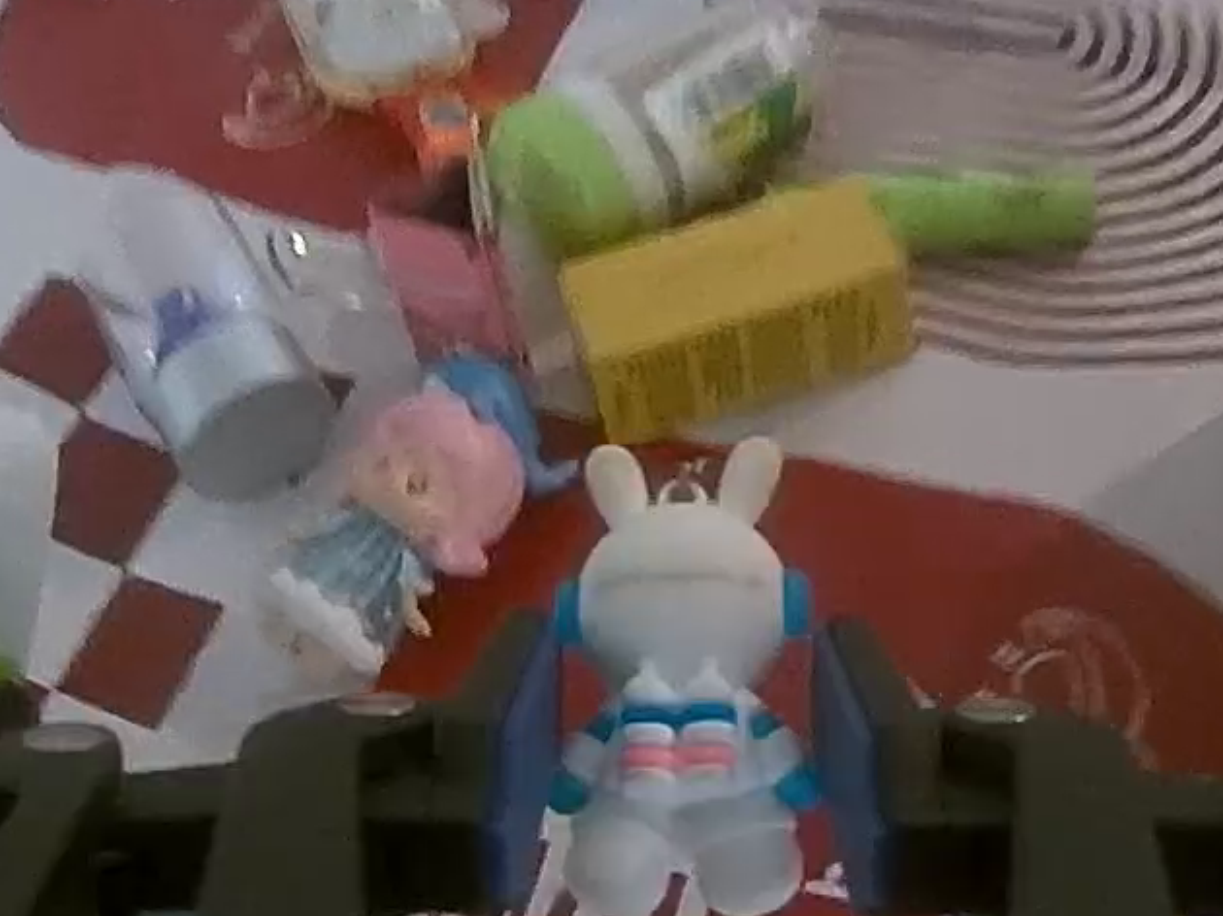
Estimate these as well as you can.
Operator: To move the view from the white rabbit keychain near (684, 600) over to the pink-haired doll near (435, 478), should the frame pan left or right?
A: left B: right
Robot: A
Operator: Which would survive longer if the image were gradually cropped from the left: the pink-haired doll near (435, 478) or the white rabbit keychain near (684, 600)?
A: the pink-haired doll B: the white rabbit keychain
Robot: B
